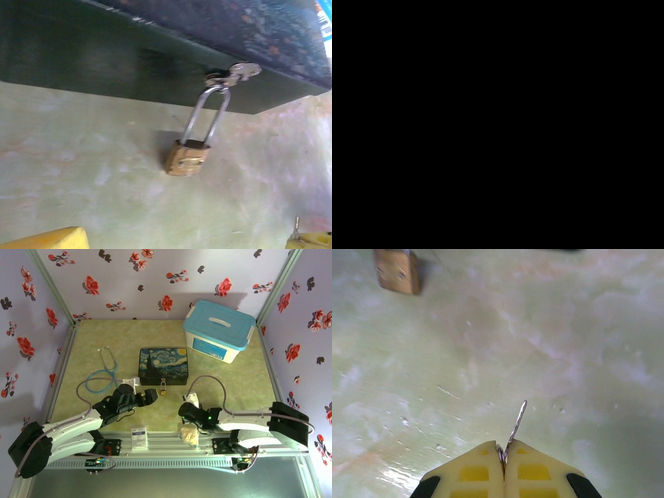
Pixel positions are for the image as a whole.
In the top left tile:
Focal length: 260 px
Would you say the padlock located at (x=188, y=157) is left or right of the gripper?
left
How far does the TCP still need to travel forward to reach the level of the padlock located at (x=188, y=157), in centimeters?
8.8
